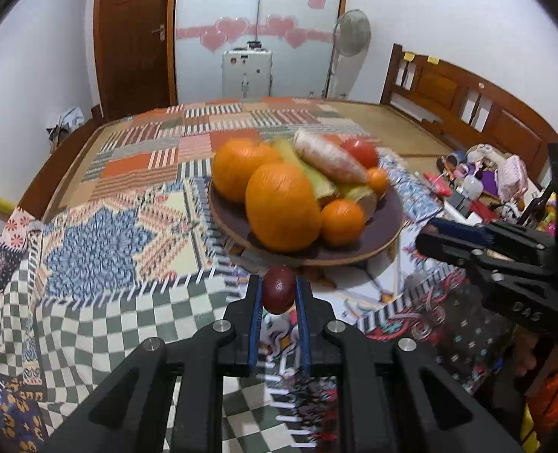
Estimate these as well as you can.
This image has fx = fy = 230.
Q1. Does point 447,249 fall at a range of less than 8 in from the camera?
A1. Yes

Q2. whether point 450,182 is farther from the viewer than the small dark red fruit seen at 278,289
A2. Yes

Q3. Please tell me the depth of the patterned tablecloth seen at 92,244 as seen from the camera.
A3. Around 7.2 in

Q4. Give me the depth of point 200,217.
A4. Around 8.6 in

